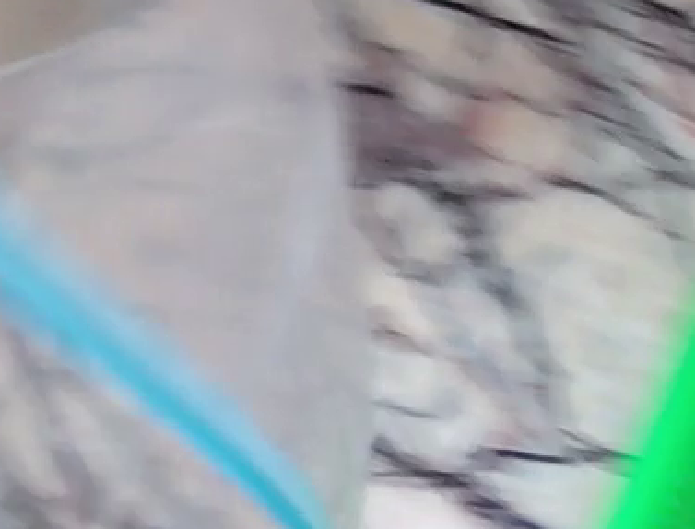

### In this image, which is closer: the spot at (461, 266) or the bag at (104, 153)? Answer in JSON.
{"result": "spot at (461, 266)"}

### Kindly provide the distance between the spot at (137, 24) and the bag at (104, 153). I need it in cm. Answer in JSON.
{"result_cm": 9}

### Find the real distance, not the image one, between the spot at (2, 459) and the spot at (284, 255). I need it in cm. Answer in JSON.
{"result_cm": 31}

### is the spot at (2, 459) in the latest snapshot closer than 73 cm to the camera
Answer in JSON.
{"result": true}

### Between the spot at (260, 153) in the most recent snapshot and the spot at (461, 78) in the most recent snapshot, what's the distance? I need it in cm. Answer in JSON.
{"result_cm": 13}

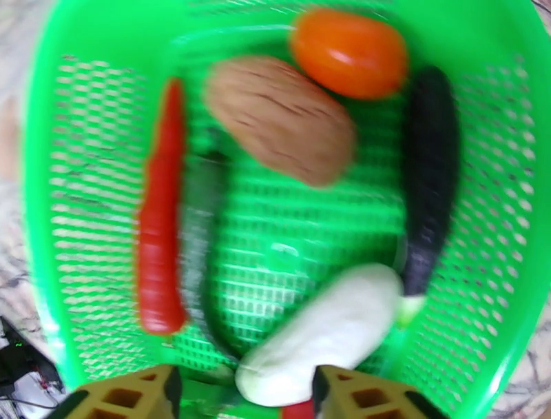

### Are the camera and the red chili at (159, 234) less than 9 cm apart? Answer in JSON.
{"result": false}

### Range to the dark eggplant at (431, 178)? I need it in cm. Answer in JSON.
{"result_cm": 13}

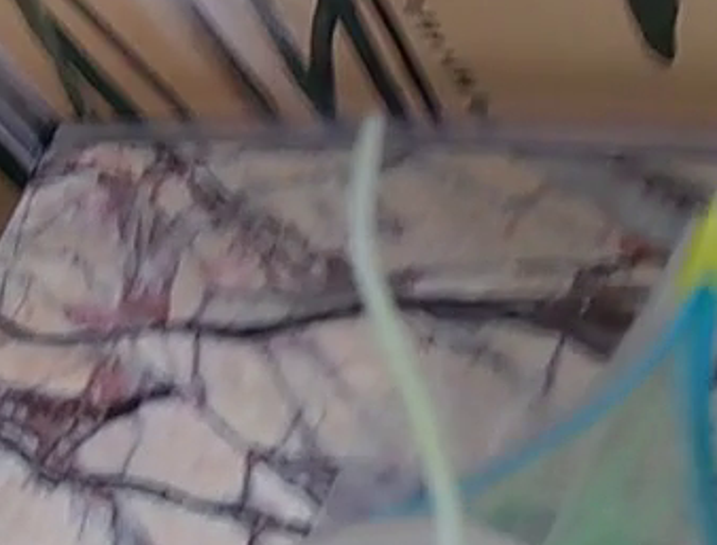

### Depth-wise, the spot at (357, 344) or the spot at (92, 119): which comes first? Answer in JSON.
{"result": "spot at (357, 344)"}

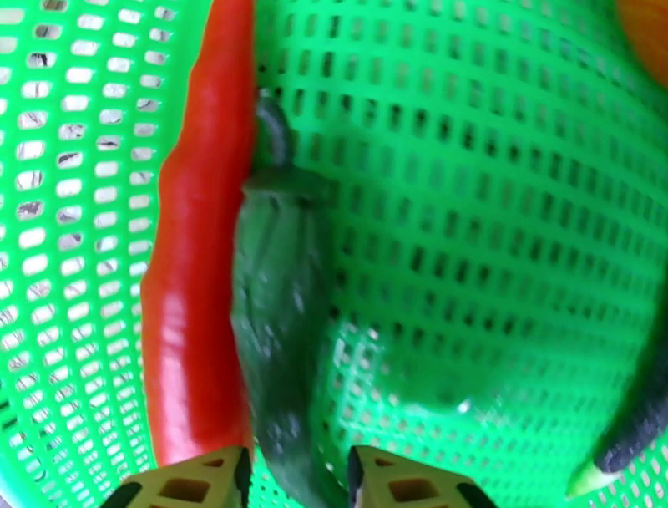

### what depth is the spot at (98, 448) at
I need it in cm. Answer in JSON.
{"result_cm": 10}

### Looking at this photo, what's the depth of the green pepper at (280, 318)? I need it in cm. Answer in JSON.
{"result_cm": 8}

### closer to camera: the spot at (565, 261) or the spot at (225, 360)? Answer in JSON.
{"result": "spot at (565, 261)"}

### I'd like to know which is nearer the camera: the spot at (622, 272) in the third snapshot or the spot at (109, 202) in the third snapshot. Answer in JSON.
{"result": "spot at (622, 272) in the third snapshot"}

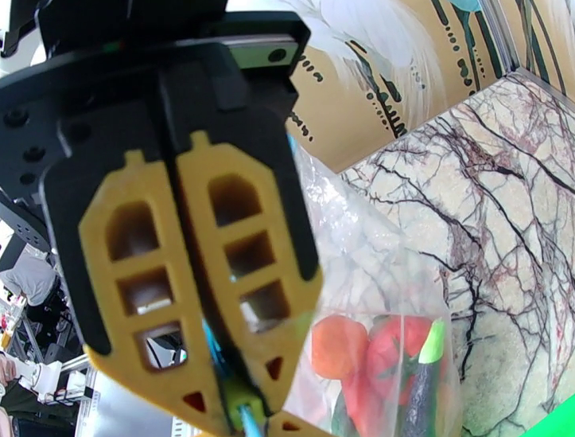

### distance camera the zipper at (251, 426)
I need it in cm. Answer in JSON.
{"result_cm": 7}

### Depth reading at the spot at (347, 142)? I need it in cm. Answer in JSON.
{"result_cm": 62}

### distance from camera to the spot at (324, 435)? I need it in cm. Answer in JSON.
{"result_cm": 7}

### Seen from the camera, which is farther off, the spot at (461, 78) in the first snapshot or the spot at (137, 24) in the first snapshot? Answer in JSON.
{"result": "spot at (137, 24) in the first snapshot"}

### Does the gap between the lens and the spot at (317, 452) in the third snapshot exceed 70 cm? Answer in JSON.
{"result": false}

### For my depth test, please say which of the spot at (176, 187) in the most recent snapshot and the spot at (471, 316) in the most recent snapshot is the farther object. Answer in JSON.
{"result": "spot at (471, 316) in the most recent snapshot"}

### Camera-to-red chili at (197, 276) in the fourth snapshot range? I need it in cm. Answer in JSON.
{"result_cm": 9}

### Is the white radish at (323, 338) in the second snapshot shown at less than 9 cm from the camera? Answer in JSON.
{"result": false}

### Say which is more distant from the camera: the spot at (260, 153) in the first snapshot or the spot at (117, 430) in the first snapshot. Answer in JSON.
{"result": "spot at (117, 430) in the first snapshot"}

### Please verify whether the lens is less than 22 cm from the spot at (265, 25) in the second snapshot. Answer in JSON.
{"result": true}

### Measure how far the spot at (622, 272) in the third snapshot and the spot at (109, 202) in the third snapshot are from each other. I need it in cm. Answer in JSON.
{"result_cm": 34}

